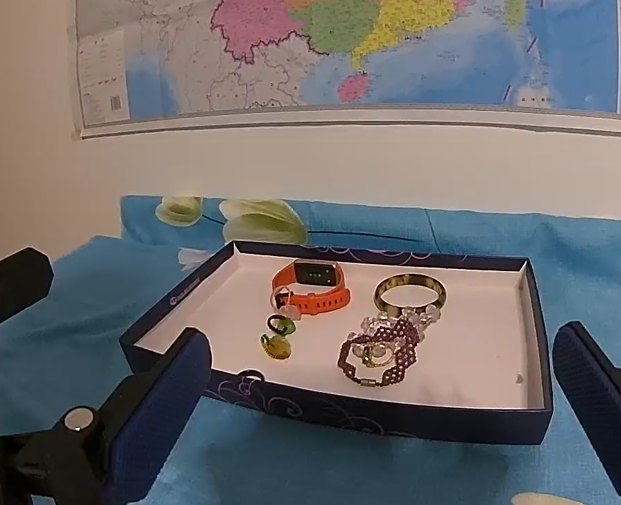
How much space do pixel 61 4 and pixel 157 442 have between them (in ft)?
2.601

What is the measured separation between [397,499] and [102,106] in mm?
662

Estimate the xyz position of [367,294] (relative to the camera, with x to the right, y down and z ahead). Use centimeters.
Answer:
(5.1, 3.8, 37.7)

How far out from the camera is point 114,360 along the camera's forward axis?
1.054 ft

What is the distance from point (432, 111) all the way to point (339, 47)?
121mm

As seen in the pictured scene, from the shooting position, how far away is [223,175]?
0.539 meters

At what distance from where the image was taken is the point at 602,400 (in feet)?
0.234

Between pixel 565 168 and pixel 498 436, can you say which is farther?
pixel 565 168

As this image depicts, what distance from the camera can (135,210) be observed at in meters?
0.606

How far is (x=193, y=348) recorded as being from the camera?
106mm

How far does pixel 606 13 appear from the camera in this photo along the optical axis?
27.9cm

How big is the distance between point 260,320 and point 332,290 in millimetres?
67

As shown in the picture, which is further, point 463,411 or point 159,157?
point 159,157

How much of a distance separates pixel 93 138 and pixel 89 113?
0.044m

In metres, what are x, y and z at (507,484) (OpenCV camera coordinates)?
(0.098, 0.128, 0.183)

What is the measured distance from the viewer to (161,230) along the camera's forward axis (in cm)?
58.6

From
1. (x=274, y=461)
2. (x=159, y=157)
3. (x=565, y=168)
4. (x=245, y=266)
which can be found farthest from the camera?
(x=159, y=157)

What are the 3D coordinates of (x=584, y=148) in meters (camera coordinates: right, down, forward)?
(0.271, -0.101, 0.345)

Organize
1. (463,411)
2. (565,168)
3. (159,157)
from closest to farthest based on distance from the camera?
(463,411)
(565,168)
(159,157)

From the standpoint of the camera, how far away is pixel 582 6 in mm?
287

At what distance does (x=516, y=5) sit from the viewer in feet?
1.036

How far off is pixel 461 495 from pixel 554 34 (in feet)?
1.285

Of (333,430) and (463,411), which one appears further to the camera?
(333,430)
